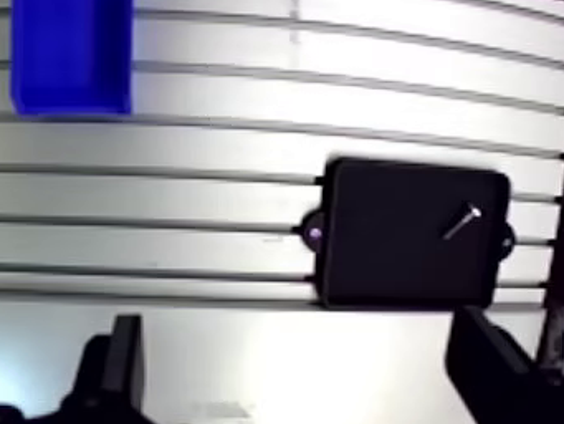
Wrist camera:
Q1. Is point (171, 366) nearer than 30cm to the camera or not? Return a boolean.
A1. false

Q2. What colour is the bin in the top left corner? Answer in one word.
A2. Blue

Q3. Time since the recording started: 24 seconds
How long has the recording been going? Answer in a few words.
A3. 24 seconds

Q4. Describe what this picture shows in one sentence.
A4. A robot's gripper is above a pale, grooved surface holding a blue bin and a black tray with a small metal screw or bolt in it.

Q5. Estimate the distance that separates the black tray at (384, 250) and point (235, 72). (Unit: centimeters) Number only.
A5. 23.2

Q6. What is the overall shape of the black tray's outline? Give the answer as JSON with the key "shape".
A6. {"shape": "rectangle"}

